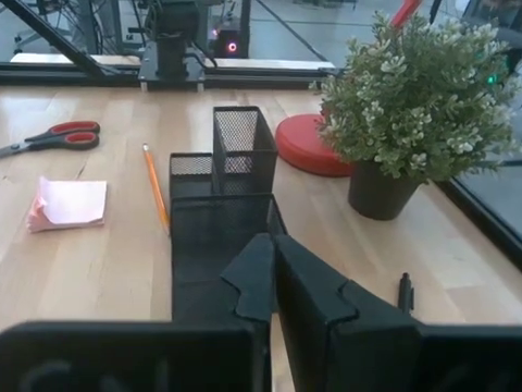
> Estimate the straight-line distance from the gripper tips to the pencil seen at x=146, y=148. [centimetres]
42.6 centimetres
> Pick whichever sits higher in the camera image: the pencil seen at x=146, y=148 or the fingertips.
the pencil seen at x=146, y=148
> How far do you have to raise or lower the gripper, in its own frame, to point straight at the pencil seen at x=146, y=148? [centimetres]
down 5.9 centimetres
